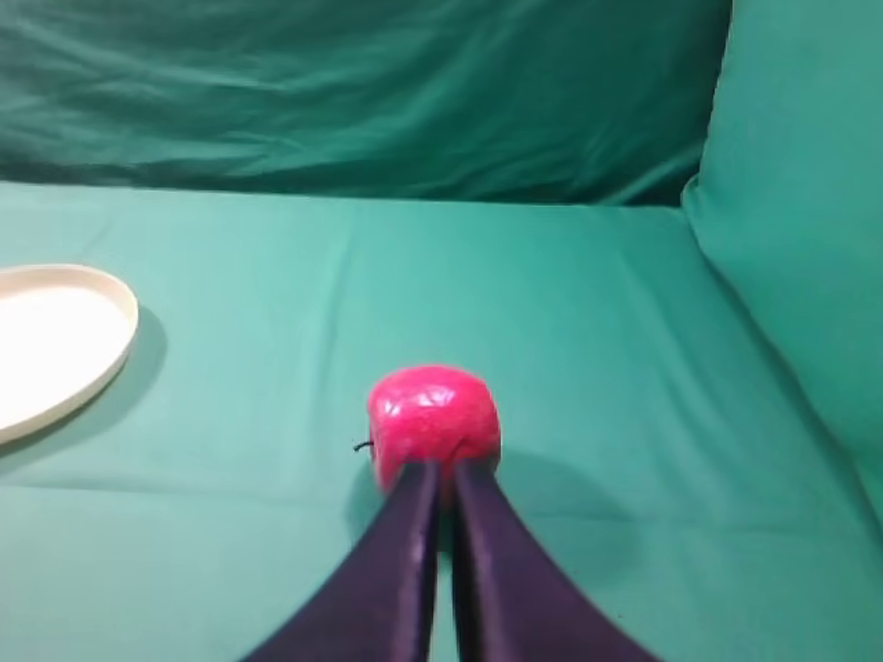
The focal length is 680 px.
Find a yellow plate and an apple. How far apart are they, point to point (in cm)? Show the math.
Yellow plate: pixel (55, 346), depth ≈ 48.9 cm
Apple: pixel (431, 426), depth ≈ 34.2 cm
Difference across the image ≈ 27.1 cm
Depth difference = 48.9 − 34.2 = 14.7 cm
Straight-line distance = √(difference across the image² + depth difference²) = √(27.1² + 14.7²) = 30.8 cm
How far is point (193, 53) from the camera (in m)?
0.63
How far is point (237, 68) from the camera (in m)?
0.64
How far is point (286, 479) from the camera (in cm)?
40.4
